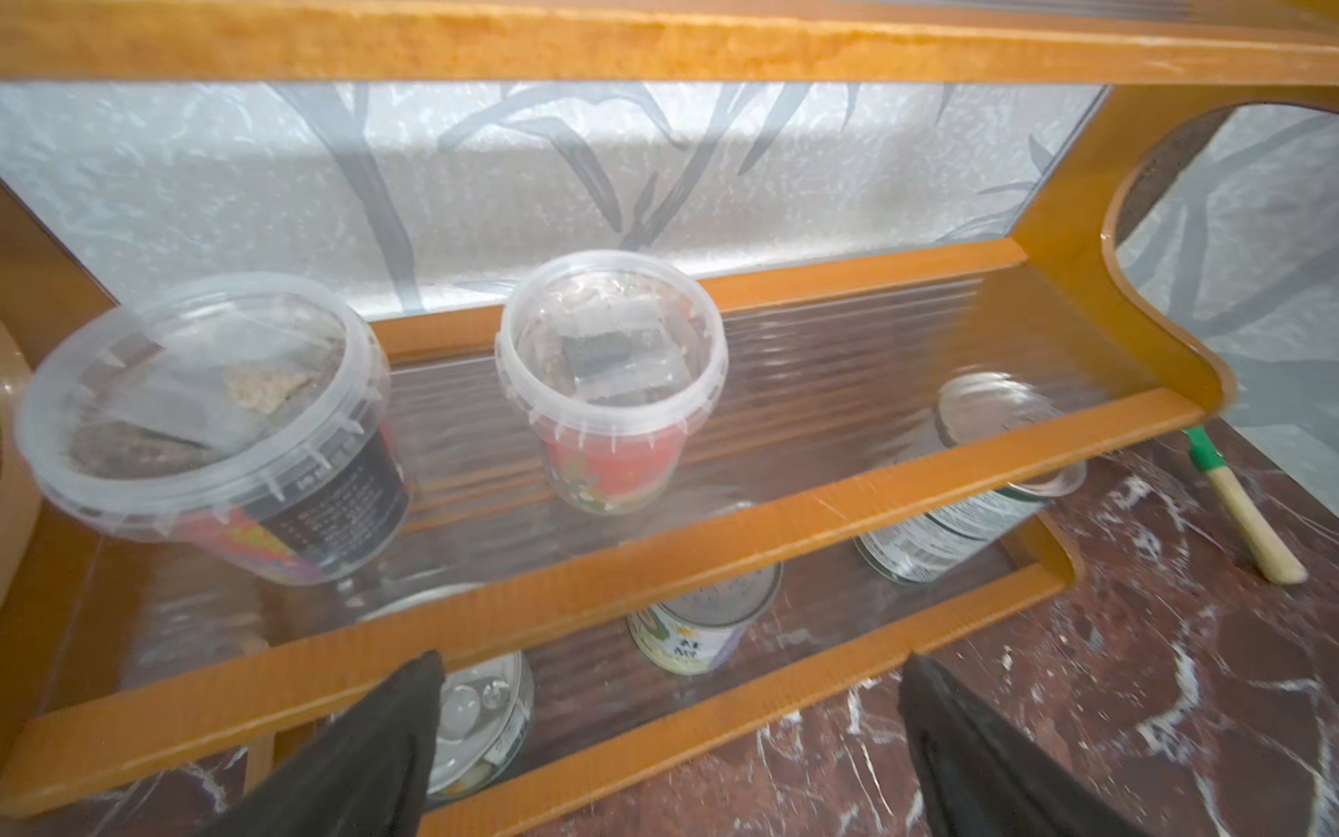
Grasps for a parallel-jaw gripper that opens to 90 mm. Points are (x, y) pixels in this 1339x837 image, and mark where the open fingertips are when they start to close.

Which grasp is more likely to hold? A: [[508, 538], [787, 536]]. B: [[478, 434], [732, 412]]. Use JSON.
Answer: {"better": "B", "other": "misses"}

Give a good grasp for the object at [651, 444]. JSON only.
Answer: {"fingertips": [[478, 389], [734, 408]]}

